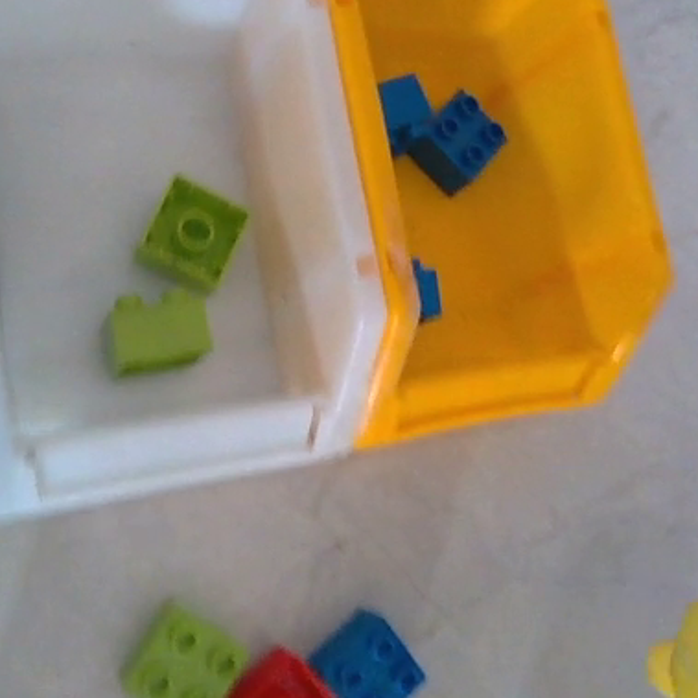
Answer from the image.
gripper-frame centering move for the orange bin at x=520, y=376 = Right: 7.9 centimeters / down: 5.2 centimeters.
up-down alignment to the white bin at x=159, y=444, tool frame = Down: 4.9 centimeters.
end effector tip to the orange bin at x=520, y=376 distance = 20.3 centimeters.
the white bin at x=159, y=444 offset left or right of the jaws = Left: 4.9 centimeters.
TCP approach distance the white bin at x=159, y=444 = 12.6 centimeters.
